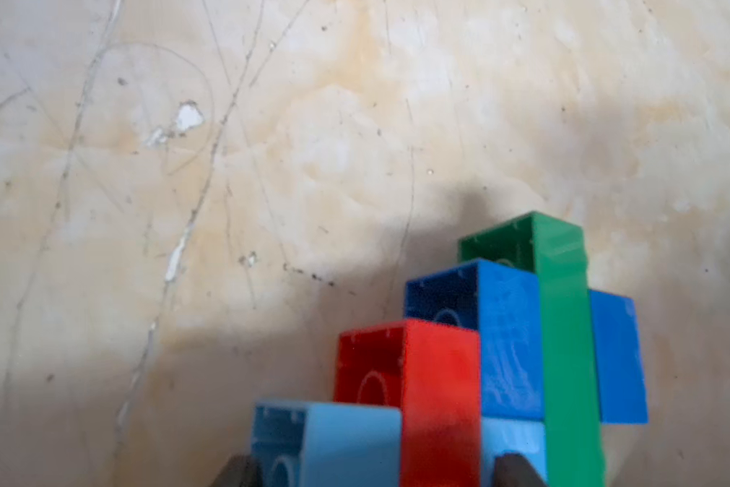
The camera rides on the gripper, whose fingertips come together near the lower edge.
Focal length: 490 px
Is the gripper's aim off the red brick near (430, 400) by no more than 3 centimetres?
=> yes
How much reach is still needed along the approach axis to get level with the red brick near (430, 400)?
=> That'd be 0.5 centimetres.
